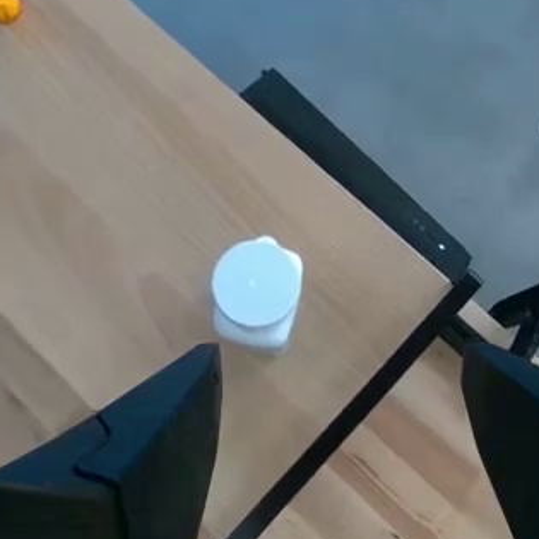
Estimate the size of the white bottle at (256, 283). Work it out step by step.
Actual size ≈ 5.3 cm
Edges: (241, 345), (268, 237)
Size in pixels = √((268 - 241)² + (345 - 237)²) = 111 px
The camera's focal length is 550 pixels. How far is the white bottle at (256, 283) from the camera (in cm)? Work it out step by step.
Distance = focal length · actual size / size in pixels = 550 · 5.3 / 111 = 26.3 cm
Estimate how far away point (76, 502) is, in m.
0.049
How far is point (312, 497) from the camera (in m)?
0.438
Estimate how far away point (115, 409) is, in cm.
7.5
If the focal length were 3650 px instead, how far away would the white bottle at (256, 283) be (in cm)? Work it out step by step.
Distance = focal length · actual size / size in pixels = 3650 · 5.3 / 111 = 174.3 cm
